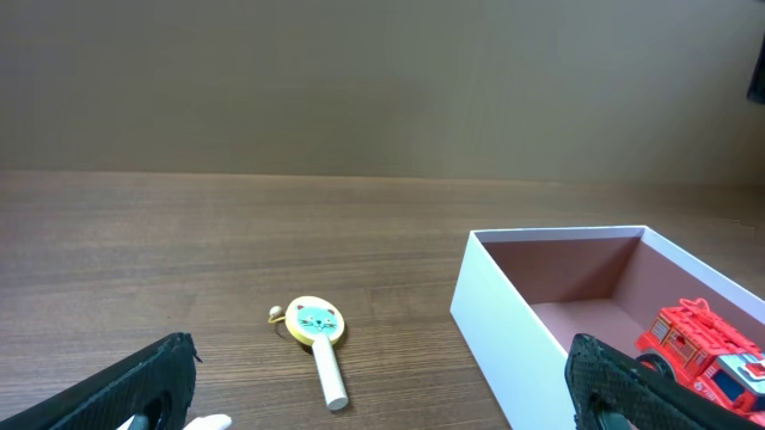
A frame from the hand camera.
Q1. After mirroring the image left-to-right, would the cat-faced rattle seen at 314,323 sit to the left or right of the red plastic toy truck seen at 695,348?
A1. right

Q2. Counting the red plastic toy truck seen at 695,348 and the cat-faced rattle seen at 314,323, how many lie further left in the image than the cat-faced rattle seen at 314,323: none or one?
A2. none

